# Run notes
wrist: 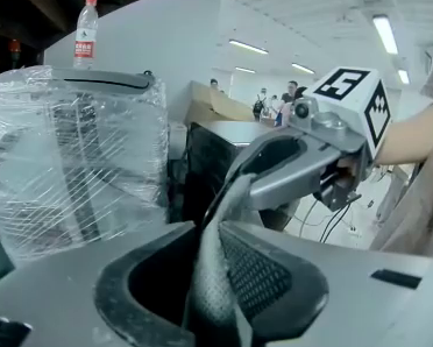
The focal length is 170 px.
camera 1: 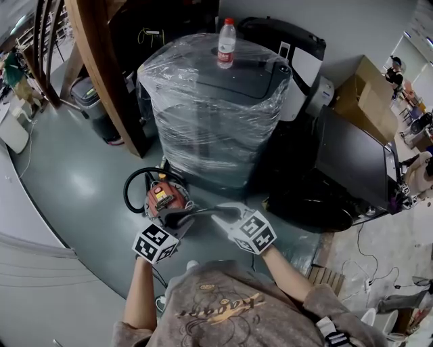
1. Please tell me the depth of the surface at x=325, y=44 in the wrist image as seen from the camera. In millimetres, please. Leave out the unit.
2978
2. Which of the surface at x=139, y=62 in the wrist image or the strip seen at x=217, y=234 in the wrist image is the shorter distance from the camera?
strip seen at x=217, y=234 in the wrist image
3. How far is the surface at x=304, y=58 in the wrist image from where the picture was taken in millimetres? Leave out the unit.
3888
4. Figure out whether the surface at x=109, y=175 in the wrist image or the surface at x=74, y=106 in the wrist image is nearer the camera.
surface at x=74, y=106 in the wrist image
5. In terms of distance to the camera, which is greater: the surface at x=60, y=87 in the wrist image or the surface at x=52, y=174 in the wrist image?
surface at x=52, y=174 in the wrist image
